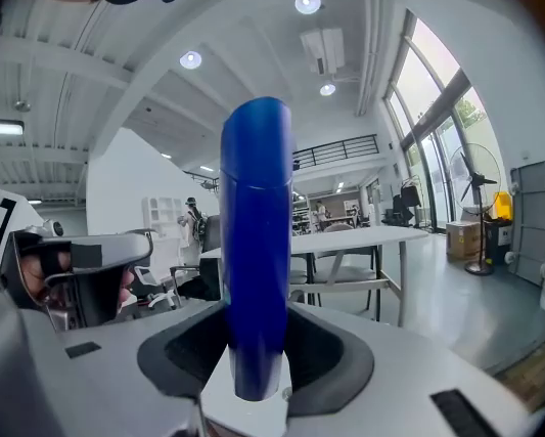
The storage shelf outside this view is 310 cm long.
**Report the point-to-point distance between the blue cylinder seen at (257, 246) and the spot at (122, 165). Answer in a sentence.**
The spot at (122, 165) lies at a distance from the blue cylinder seen at (257, 246) of about 411 cm.

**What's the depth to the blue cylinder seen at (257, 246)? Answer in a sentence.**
In camera coordinates, the blue cylinder seen at (257, 246) has a depth of 7 cm.

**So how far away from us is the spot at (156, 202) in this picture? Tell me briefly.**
The spot at (156, 202) sits 304 cm from the camera.

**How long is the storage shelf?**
310 cm

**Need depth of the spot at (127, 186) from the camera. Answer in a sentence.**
Along the camera's viewing axis, the spot at (127, 186) is 246 cm out.

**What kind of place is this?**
A large, bright indoor workspace

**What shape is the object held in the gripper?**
Tall and roughly cylindrical

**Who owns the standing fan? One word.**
Unknown

